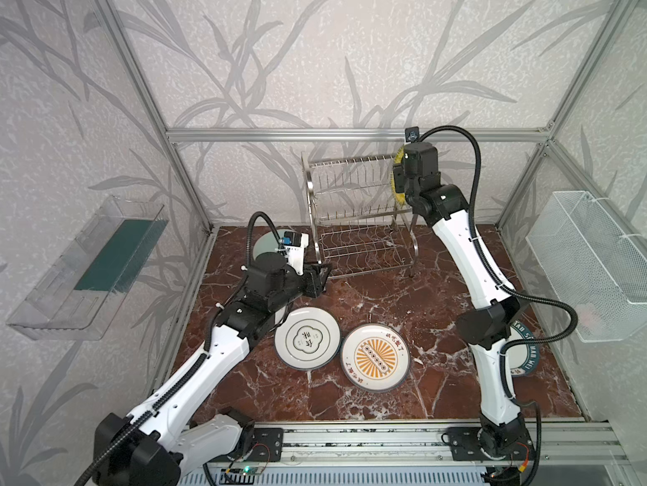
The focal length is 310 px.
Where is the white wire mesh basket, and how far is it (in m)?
(591, 288), 0.807 m
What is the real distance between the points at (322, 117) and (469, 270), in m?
0.657
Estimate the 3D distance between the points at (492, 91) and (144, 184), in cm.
104.9
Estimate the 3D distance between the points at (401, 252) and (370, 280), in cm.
15.8
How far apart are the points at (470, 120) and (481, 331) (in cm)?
69.7
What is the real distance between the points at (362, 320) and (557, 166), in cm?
75.5
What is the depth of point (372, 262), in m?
1.129
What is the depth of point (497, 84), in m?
0.880
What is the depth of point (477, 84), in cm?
87.6
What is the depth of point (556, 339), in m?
0.543
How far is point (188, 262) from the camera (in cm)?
115.5
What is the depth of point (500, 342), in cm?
60.4
